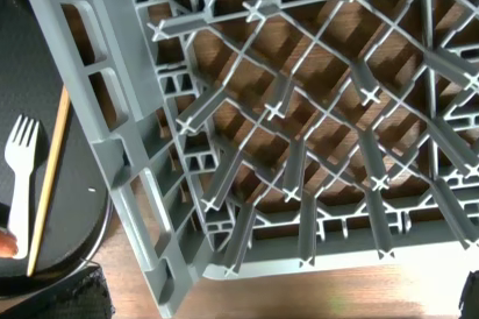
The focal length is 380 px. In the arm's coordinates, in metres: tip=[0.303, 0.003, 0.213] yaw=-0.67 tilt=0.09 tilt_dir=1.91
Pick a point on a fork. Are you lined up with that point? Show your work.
Fork: pixel (22, 139)
Where the gripper would land: (307, 96)
Error right in the image ≈ -0.249 m
Error up in the image ≈ -0.045 m
Image right, in the arm's axes = (cos(yaw), sin(yaw)) = (cos(-0.67), sin(-0.67)) = (0.784, -0.621)
Image up, in the arm's axes = (-sin(yaw), cos(yaw)) = (0.621, 0.784)
Move = error right · image right + error up · image up = -0.249 · (0.784, -0.621) + (-0.045) · (0.621, 0.784) = (-0.223, 0.119) m
Goal = tip + move = (0.303, 0.003) + (-0.223, 0.119) = (0.080, 0.122) m
Length of the move = √((-0.223)² + 0.119²) = 0.253 m
Lined up (within 0.02 m)? 0.253 ≥ 0.02, so no
